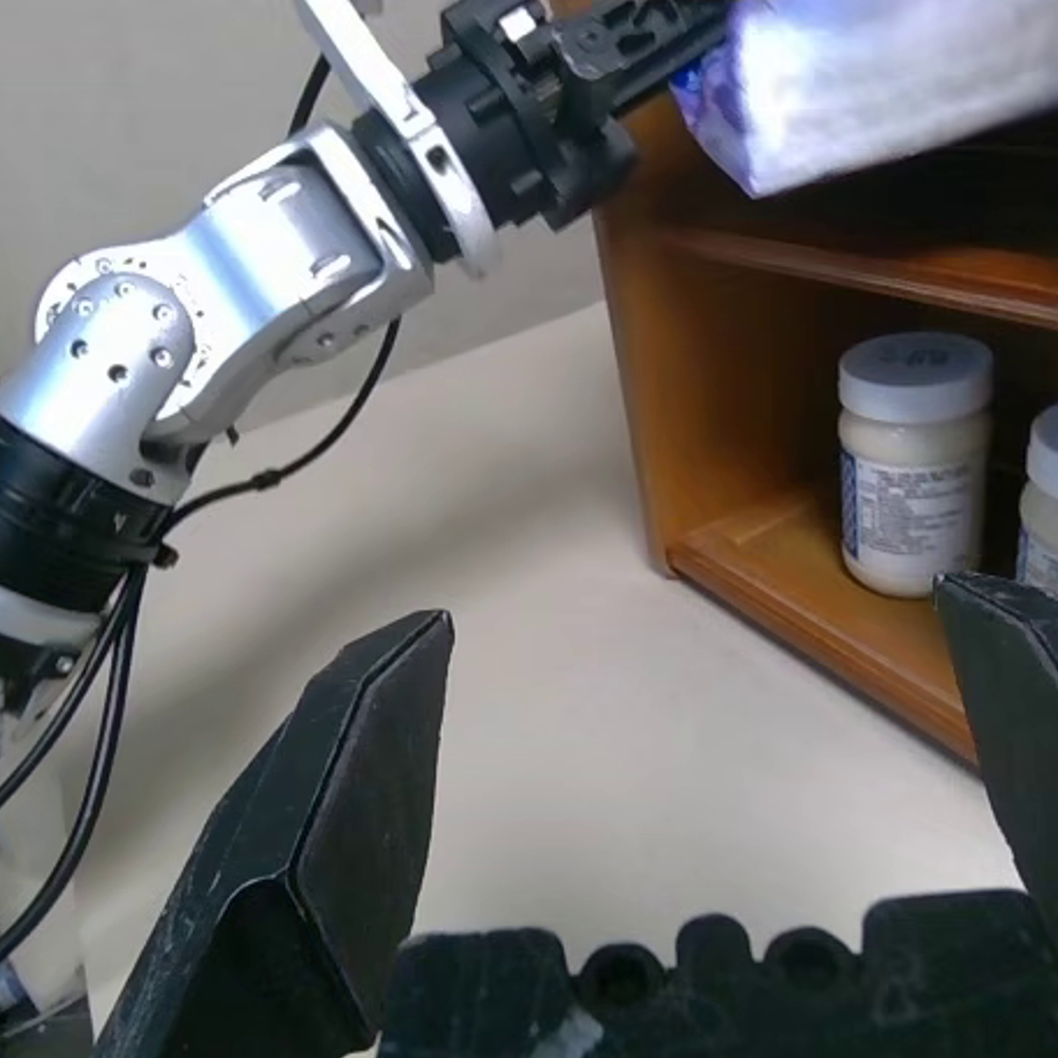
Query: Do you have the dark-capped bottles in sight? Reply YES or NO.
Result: NO.
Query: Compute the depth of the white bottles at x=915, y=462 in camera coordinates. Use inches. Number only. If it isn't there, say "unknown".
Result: 13.0
